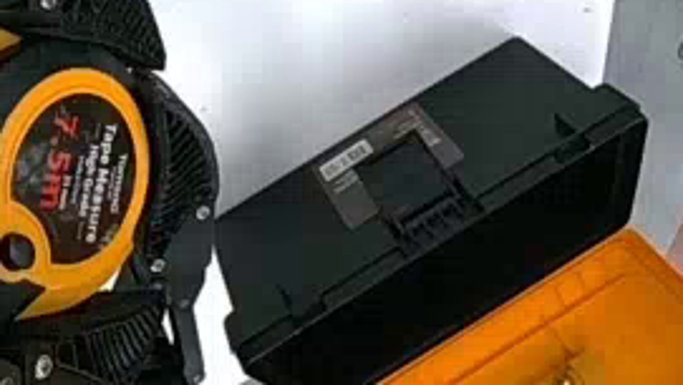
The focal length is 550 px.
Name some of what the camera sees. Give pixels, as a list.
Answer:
- tape measure (71,177)

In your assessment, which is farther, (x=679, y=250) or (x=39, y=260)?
(x=679, y=250)

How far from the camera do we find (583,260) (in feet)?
1.796

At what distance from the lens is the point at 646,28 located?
1.852 metres

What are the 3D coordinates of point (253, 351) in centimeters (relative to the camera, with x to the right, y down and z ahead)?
(-6.6, 11.9, 41.3)

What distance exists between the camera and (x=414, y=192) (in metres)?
0.423

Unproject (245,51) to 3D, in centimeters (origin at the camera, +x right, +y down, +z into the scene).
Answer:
(-6.9, -10.2, 39.3)

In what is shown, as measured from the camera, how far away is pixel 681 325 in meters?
0.483

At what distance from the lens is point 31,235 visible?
0.128m

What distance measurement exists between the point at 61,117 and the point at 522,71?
403 millimetres

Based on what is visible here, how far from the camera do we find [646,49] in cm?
194.1

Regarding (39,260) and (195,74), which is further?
(195,74)

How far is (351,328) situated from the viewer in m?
0.572

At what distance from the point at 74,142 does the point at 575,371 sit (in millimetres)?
501

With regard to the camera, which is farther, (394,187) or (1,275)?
(394,187)

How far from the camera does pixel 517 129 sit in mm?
427

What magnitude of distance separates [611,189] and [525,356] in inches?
7.16

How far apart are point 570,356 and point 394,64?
0.324 metres
